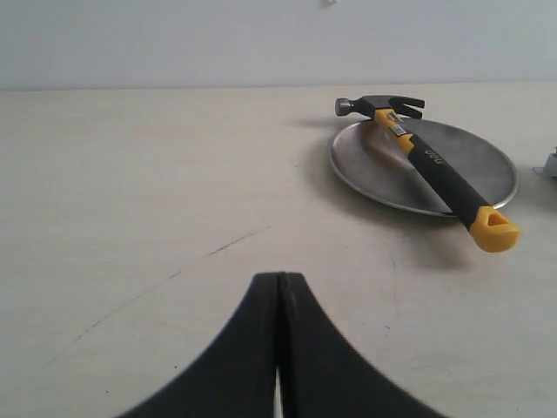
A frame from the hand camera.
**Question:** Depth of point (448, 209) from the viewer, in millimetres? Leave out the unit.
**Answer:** 421

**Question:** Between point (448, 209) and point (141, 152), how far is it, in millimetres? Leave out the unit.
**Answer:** 344

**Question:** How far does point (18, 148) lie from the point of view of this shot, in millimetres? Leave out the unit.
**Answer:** 506

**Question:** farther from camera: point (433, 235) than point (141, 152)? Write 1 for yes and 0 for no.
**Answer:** 0

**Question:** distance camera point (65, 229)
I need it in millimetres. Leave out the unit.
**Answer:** 394

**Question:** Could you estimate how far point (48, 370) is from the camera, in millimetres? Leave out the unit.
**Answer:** 282

